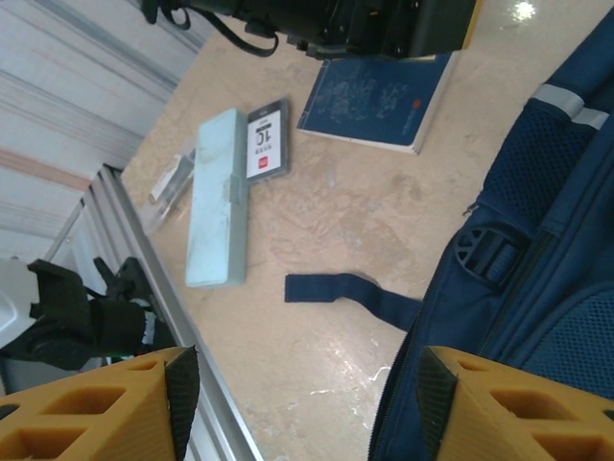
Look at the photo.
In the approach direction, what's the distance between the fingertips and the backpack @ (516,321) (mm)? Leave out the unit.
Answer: 79
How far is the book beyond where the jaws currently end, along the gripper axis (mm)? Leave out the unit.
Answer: 270
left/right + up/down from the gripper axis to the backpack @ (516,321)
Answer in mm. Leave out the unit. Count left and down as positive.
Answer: (-103, 50)
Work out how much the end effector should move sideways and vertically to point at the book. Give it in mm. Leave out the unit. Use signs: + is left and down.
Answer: (-55, -29)
